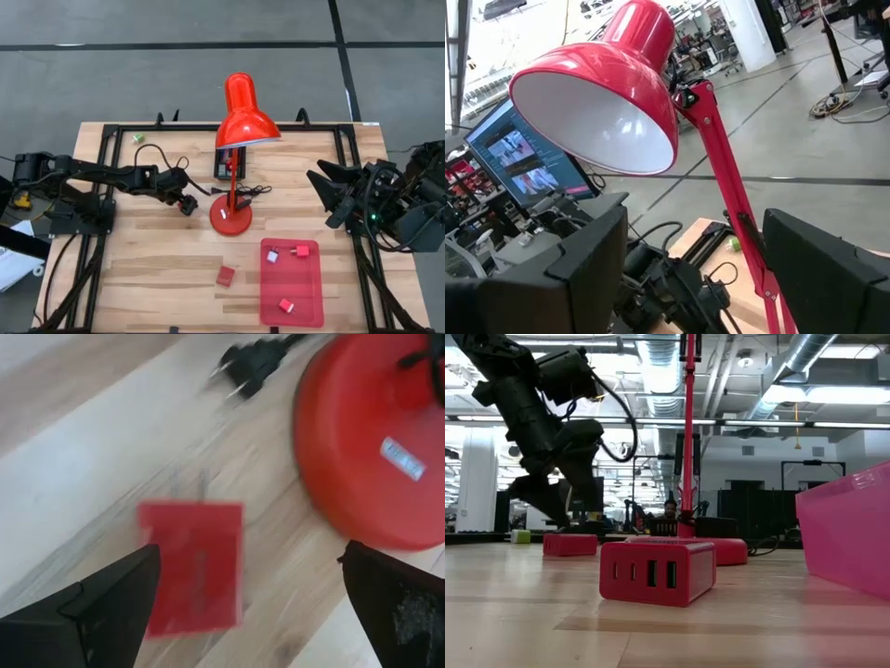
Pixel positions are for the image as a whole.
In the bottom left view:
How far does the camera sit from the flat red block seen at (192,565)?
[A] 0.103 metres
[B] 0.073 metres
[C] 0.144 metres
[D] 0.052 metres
[C]
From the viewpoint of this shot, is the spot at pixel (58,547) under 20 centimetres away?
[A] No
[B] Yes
[B]
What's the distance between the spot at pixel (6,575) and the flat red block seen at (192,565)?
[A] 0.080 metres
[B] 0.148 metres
[A]
